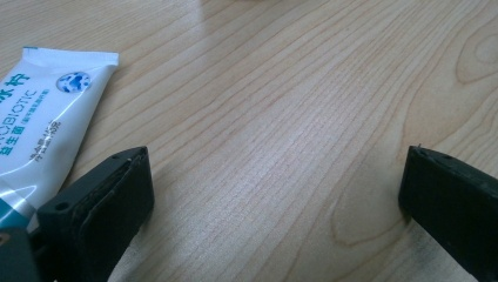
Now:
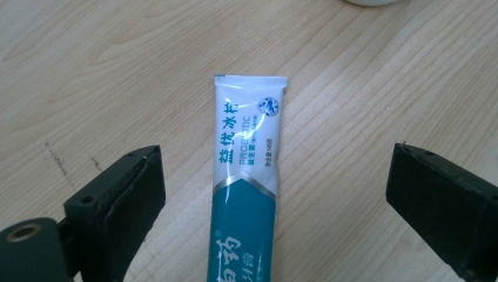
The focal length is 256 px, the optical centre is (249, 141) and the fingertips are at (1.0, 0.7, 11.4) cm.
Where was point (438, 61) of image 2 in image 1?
[318, 51]
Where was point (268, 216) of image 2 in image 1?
out of view
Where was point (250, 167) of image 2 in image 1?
[2, 158]
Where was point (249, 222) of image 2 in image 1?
out of view
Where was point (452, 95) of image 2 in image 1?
[333, 88]
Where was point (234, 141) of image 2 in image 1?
out of view
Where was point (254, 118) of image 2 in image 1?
[43, 93]
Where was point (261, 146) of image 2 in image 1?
[34, 129]
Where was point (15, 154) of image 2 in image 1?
out of view
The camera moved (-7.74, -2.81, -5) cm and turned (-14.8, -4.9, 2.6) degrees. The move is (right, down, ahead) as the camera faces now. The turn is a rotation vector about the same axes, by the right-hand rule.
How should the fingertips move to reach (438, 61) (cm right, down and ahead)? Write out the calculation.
Match in image 1: (318, 51)
Lens distortion: small
Corrected for the turn = (318, 51) rotated by (14.8, 4.9, -2.6) degrees = (348, -41)
Shift in y = -41 - 61 = -102 px
Pixels from centre = -41 - 141 = -182 px
Depth = (focal length · move down - pixels from centre · move ahead) / shift = (256 · (-2.81) - (-182) · (-5)) / (-102) = (-719.36 - 910) / (-102) = -1629.36 / (-102) = 16.0 cm
Right of the camera ≈ 12.0 cm
Down from the camera ≈ -5.0 cm
From the fingertips = (right, down, depth) - fingertips = (12.0, -5.0, 16.0) - (1.0, 0.7, 11.4) = (11.0, -5.7, 4.6) cm
Between the fingers? no
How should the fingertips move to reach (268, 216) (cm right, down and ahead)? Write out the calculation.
Match in image 1: out of view, so can't triangulate
Depth ≈ 13.6 cm
Right of the camera = (x - centre x) · depth / focal length = (268 - 249) · 13.6 / 256 = 1.0 cm
Down from the camera = (y - centre y) · depth / focal length = (216 - 141) · 13.6 / 256 = 4.0 cm
From the fingertips = (right, down, depth) - fingertips = (1.0, 4.0, 13.6) - (1.0, 0.7, 11.4) = (0.0, 3.3, 2.2) cm
Between the fingers? no
